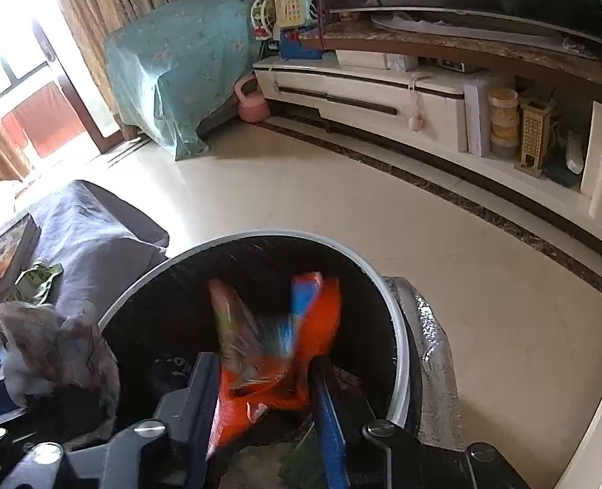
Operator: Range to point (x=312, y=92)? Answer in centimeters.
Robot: 131.5 centimeters
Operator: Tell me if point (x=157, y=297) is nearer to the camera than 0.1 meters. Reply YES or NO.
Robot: NO
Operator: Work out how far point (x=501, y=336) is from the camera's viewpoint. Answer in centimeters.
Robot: 61.2 centimeters
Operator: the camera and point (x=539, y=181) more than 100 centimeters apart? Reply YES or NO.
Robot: NO
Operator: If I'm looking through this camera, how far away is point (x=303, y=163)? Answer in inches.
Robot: 50.8 inches
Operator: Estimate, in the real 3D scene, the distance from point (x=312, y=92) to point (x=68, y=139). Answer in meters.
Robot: 2.872 meters
